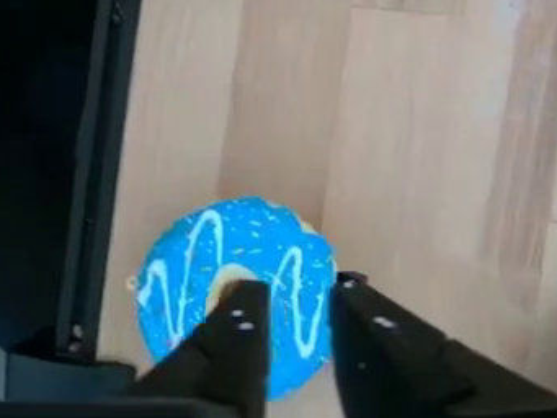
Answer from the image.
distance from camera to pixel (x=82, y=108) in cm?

22.8

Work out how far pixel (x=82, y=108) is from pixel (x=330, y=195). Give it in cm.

11.5

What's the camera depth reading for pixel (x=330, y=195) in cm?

22.6

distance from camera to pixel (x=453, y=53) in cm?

22.2

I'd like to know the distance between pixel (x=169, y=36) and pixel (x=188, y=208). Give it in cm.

7.5

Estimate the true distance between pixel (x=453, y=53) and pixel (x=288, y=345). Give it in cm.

13.7

